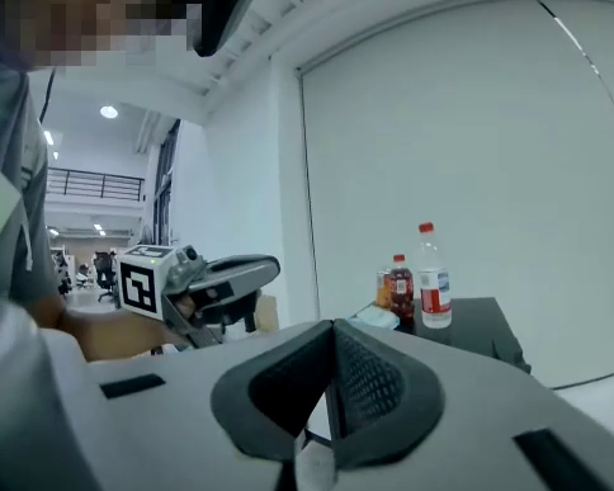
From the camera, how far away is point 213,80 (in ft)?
4.300

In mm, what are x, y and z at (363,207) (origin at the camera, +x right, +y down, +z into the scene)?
(263, -179, 864)

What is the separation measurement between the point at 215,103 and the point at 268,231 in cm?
145.7

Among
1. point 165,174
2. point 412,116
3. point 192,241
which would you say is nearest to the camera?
point 412,116

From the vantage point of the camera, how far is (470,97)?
1.629 feet

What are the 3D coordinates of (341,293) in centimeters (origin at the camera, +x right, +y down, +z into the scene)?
(17.5, 24.9, 96.3)

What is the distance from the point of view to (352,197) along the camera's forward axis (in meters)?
0.898

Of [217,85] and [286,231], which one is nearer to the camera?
[286,231]

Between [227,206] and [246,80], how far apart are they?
3.363 ft

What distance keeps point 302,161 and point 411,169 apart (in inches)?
24.21

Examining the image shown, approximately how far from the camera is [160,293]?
180 mm

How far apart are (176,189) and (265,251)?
78.52 inches

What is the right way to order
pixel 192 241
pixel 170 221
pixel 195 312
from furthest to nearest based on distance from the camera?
pixel 170 221 → pixel 192 241 → pixel 195 312

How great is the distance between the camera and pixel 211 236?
148.5cm

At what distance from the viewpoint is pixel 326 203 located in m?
0.993

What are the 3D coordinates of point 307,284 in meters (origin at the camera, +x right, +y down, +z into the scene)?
(0.001, 0.209, 1.018)

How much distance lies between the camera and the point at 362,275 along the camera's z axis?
887 millimetres

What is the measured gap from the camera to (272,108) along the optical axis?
3.206ft

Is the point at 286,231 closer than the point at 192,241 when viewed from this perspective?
Yes

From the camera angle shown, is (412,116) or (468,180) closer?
(468,180)

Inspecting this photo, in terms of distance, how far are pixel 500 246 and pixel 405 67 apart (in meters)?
0.945

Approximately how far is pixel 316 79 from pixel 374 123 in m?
0.591

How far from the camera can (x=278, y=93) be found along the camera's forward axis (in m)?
0.957
